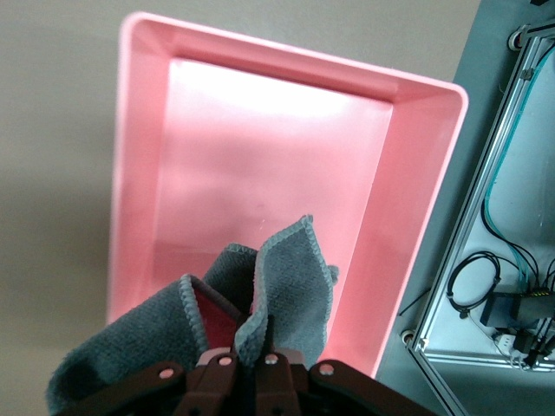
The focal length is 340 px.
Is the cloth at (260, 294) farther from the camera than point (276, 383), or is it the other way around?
cloth at (260, 294)
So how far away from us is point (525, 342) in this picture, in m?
1.326
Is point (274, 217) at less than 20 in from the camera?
yes
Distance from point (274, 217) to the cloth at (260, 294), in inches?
8.7
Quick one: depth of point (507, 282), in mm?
1245
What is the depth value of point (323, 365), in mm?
110
